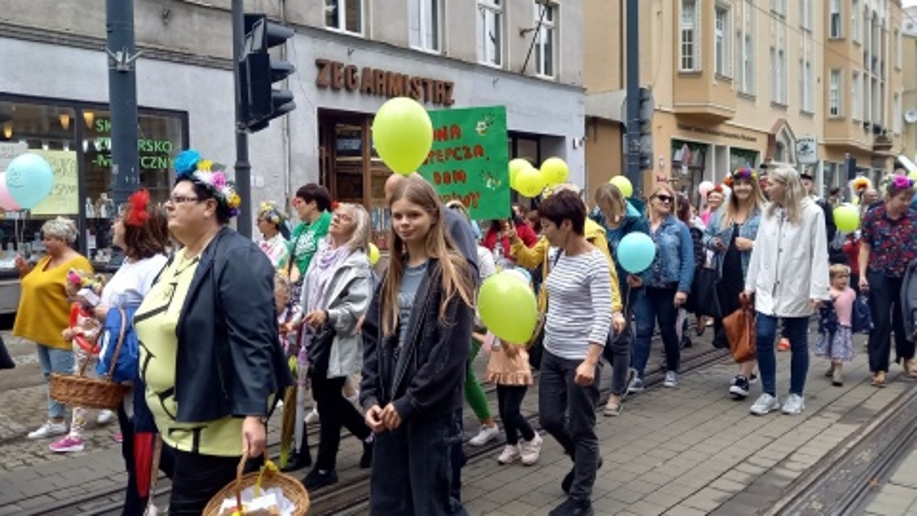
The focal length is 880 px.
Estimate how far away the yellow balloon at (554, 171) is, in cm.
793.4
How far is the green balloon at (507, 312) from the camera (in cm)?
408.2
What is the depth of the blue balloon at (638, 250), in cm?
649.6
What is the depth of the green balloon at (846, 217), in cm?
997.7
